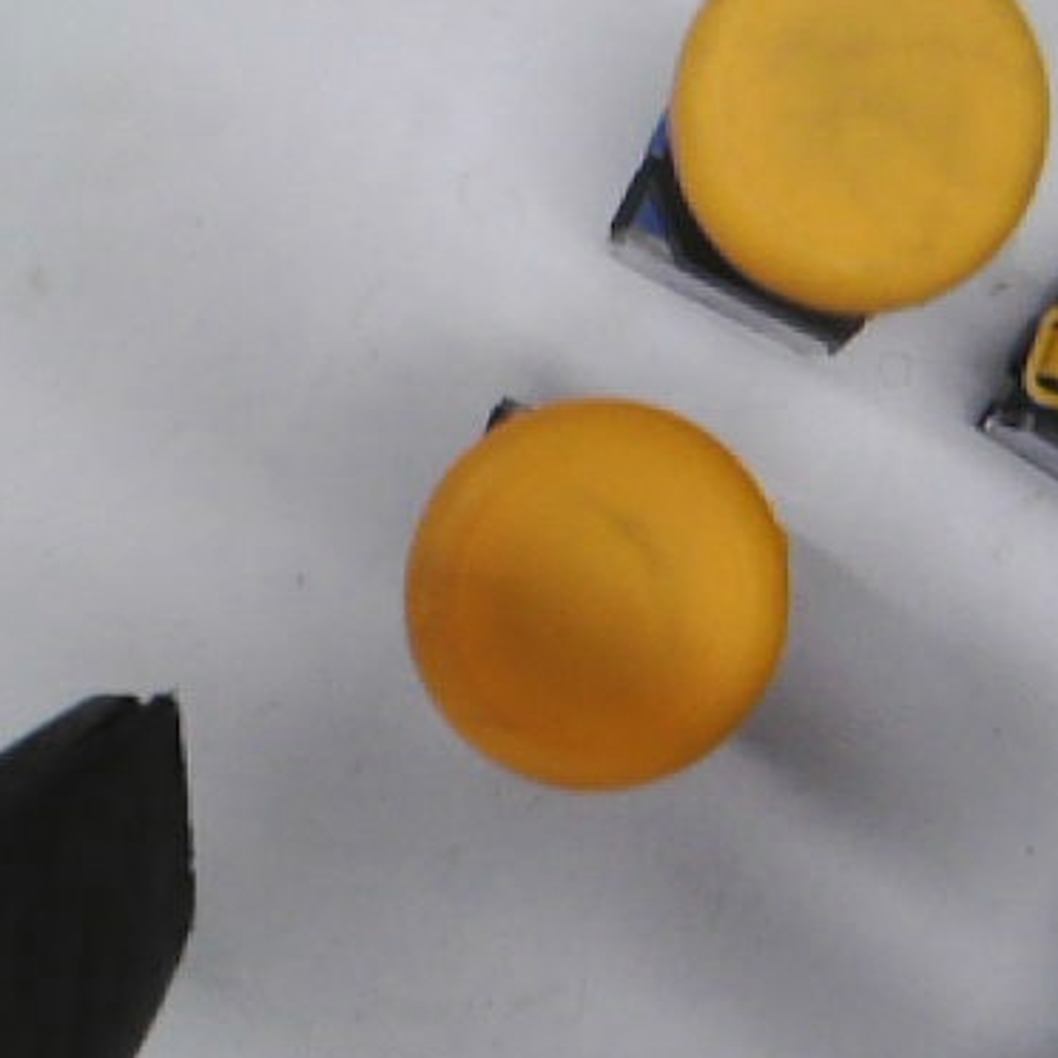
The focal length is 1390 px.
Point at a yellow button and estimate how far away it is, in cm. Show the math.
Pixel: (860, 89)
Endpoints: (672, 115), (1048, 115)
Apparent span = 1048 - 672 = 376 px
Physical span ≈ 3.8 cm
Distance from the camera = focal length · physical span / apparent span = 1390 · 3.8 / 376 = 14.0 cm
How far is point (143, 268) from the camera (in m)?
0.205
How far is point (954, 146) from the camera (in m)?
0.139
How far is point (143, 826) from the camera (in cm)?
9.2
